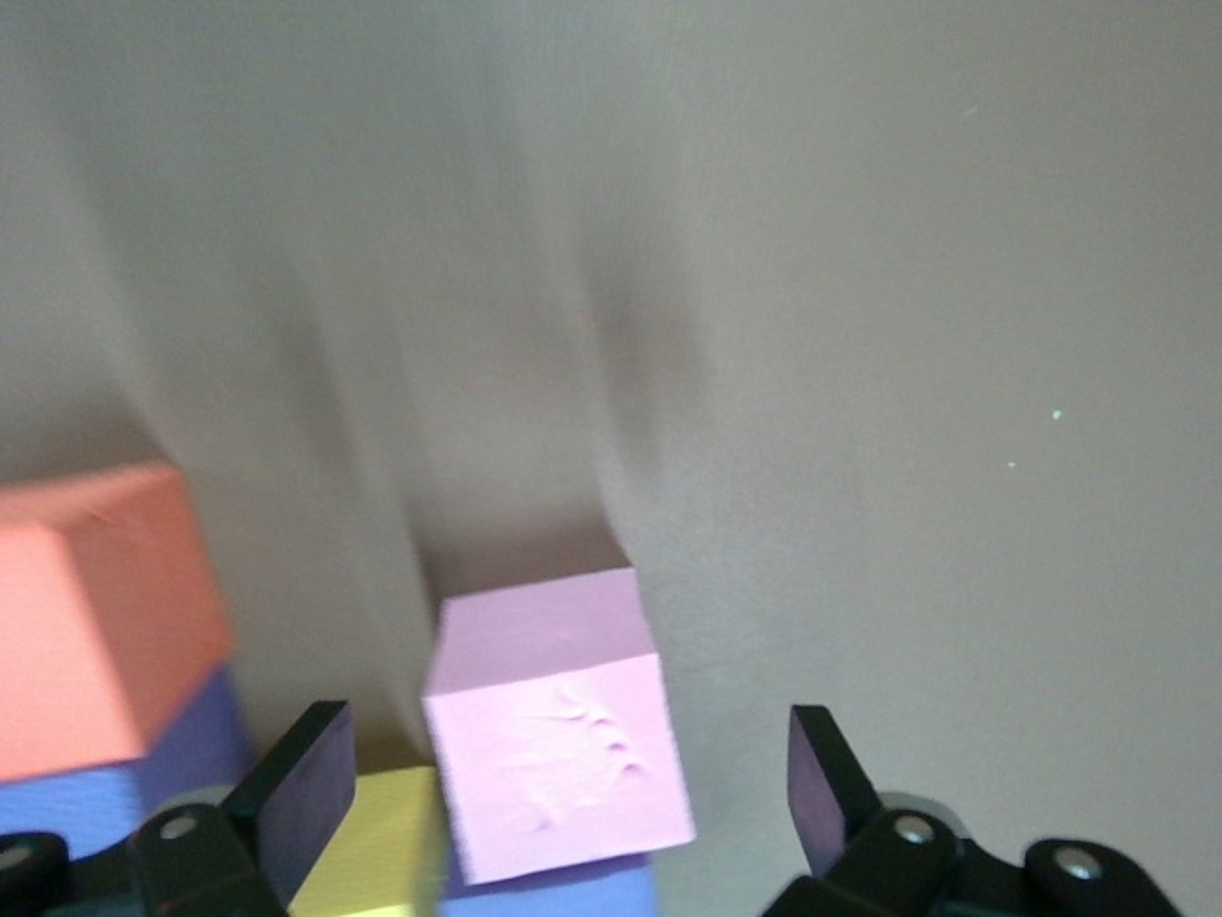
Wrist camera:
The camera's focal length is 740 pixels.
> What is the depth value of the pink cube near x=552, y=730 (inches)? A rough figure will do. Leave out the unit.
7
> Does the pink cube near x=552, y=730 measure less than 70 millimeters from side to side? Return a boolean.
True
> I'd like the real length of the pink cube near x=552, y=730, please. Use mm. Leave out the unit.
81
